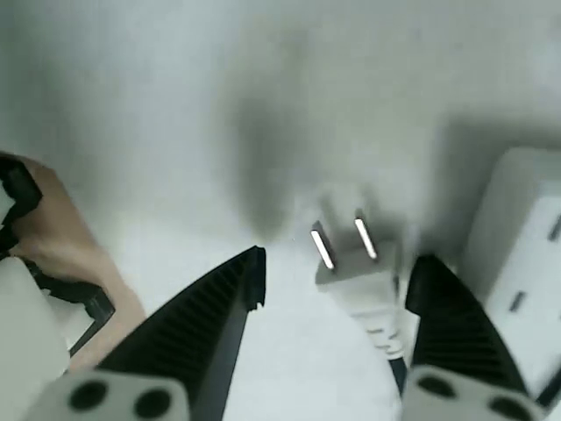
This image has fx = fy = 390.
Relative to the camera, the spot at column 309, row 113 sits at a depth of 111 mm.
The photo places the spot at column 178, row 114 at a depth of 121 mm.
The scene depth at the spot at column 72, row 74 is 121 mm.
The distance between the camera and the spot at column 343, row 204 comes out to 125 mm.
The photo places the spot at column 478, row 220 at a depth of 116 mm.
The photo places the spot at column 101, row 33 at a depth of 114 mm.
